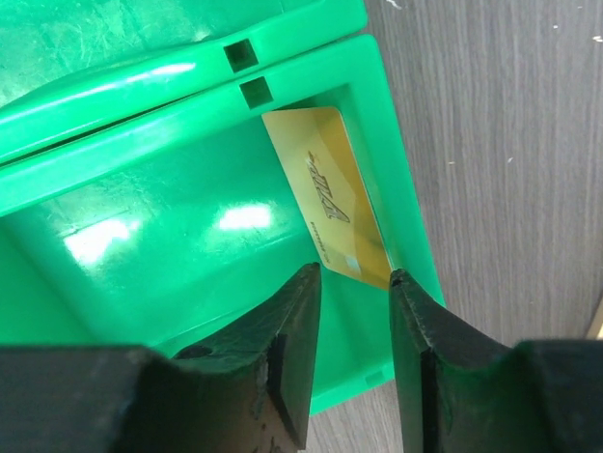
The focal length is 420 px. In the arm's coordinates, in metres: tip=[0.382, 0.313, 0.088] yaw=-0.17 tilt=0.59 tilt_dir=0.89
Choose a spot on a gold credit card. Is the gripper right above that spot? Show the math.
Gold credit card: pixel (328, 188)
Where the gripper would land: (328, 239)
Error right in the picture ~ -0.002 m
Error up in the picture ~ 0.026 m
Picture right, in the arm's axes = (cos(yaw), sin(yaw)) = (cos(-0.17), sin(-0.17)) = (0.986, -0.169)
Picture up, in the arm's axes = (-sin(yaw), cos(yaw)) = (0.169, 0.986)
Move = error right * picture right + error up * picture up = -0.002 * (0.986, -0.169) + 0.026 * (0.169, 0.986) = (0.002, 0.026) m
New position = tip + move = (0.382, 0.313) + (0.002, 0.026) = (0.384, 0.339) m
Length of the move = sqrt(0.002**2 + 0.026**2) = 0.026 m
Lined up (within 0.02 m)? 0.026 >= 0.02, so no
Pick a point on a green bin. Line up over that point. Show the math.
Green bin: pixel (103, 111)
Where the gripper would land: (328, 239)
Error right in the picture ~ -0.065 m
Error up in the picture ~ 0.061 m
Picture right, in the arm's axes = (cos(yaw), sin(yaw)) = (cos(-0.17), sin(-0.17)) = (0.986, -0.169)
Picture up, in the arm's axes = (-sin(yaw), cos(yaw)) = (0.169, 0.986)
Move = error right * picture right + error up * picture up = -0.065 * (0.986, -0.169) + 0.061 * (0.169, 0.986) = (-0.054, 0.071) m
New position = tip + move = (0.382, 0.313) + (-0.054, 0.071) = (0.328, 0.384) m
Length of the move = sqrt((-0.054)**2 + 0.071**2) = 0.089 m
Lined up before the move (within 0.02 m)? 0.089 >= 0.02, so no
